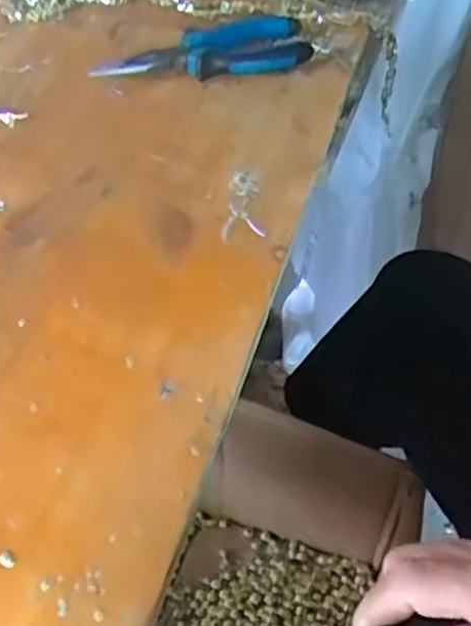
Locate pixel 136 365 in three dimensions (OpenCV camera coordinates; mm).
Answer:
(-50, 26, 365)

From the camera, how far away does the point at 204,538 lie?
89.5 centimetres

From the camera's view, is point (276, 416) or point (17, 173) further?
point (276, 416)

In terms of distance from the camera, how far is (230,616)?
828 millimetres

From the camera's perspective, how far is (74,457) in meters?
0.335

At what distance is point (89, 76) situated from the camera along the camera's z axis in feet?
1.600

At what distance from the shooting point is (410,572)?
0.281 m

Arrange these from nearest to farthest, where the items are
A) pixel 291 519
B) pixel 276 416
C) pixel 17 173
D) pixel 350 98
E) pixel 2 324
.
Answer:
pixel 2 324 < pixel 17 173 < pixel 350 98 < pixel 276 416 < pixel 291 519

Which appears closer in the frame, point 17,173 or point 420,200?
point 17,173

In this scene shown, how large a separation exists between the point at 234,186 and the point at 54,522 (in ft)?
0.721

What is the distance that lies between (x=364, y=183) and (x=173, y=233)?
1.244ft

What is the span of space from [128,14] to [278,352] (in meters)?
0.630

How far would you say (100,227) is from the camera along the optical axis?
41.6cm

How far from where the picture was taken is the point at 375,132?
70.3cm

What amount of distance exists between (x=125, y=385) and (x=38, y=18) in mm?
331

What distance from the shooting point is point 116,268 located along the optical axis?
40.0 centimetres

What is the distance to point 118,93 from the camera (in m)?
0.484

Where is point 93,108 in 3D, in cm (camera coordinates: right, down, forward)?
(-9.6, -13.9, 47.9)

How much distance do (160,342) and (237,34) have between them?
244 millimetres

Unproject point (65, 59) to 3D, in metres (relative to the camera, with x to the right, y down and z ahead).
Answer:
(-0.123, -0.184, 0.510)

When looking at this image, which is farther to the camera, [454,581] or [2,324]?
[2,324]

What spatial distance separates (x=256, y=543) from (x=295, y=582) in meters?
0.067

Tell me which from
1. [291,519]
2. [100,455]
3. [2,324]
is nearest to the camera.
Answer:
[100,455]
